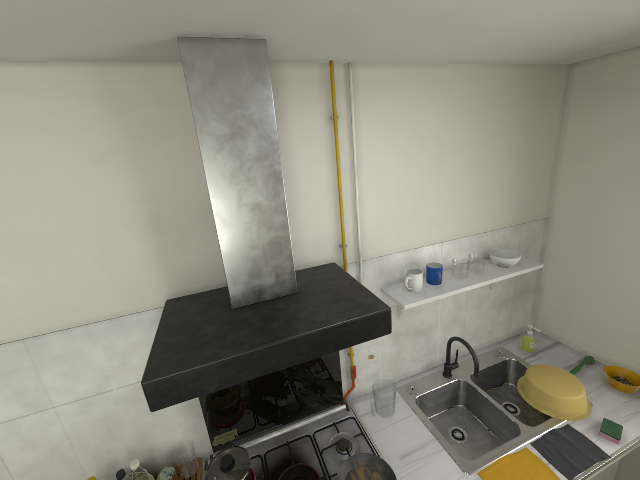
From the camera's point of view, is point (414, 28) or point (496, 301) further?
point (496, 301)

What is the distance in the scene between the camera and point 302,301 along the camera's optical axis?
3.338ft

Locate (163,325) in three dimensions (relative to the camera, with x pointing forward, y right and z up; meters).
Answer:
(0.948, -0.512, -0.280)

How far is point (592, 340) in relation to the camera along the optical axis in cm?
171.2

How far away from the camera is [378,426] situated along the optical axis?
4.717ft

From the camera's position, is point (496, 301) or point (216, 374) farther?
point (496, 301)

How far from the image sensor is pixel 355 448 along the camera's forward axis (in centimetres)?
133.4

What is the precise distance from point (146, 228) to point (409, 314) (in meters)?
1.330

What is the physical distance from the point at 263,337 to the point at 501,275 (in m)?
1.287

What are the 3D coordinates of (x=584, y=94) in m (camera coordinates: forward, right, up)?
(1.534, 1.400, 0.770)

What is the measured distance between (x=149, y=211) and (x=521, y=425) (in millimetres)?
1880

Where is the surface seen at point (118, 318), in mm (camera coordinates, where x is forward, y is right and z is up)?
(1089, -757, -295)

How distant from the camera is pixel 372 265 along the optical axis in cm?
143.2

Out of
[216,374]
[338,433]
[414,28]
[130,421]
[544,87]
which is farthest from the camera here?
[544,87]

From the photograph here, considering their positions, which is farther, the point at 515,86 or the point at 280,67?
the point at 515,86

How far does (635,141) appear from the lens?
1.385 meters

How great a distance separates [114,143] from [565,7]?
141.7 cm

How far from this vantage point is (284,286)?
1.053m

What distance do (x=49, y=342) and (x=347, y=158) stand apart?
4.315 ft

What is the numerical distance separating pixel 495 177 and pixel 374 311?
1172mm

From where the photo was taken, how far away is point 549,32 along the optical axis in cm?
101.6

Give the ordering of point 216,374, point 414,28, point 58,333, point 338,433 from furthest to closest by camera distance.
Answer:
point 338,433 → point 58,333 → point 414,28 → point 216,374

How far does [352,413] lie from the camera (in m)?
1.499
